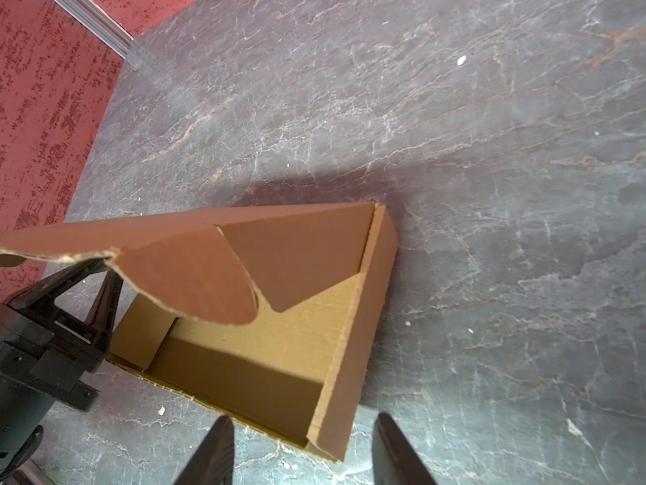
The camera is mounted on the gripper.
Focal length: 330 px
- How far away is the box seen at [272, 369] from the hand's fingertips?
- 175 mm
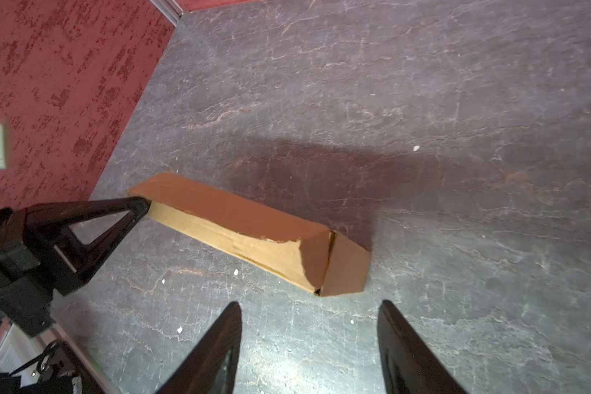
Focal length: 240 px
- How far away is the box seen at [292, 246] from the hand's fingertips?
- 61 mm
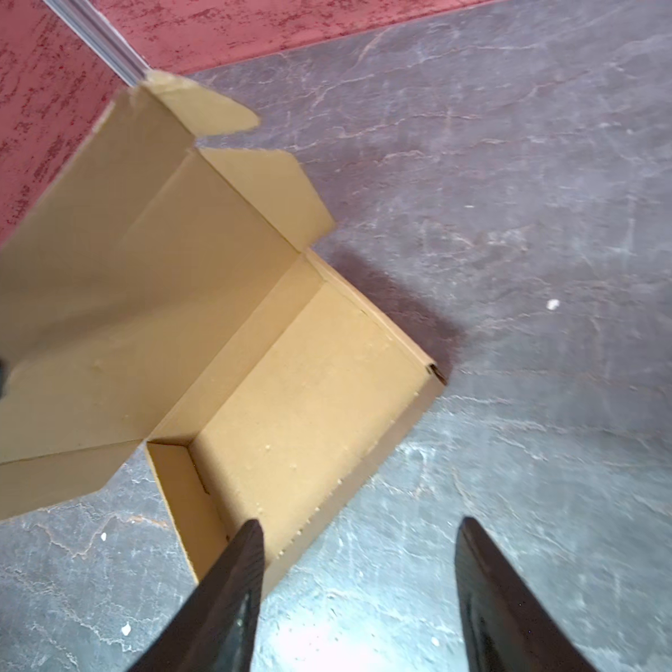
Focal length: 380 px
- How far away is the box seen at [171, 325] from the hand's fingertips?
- 185 mm
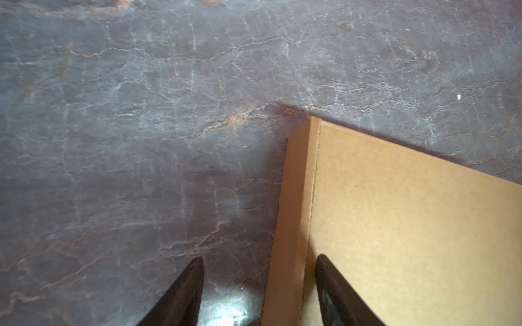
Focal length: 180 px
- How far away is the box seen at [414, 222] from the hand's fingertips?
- 105 mm
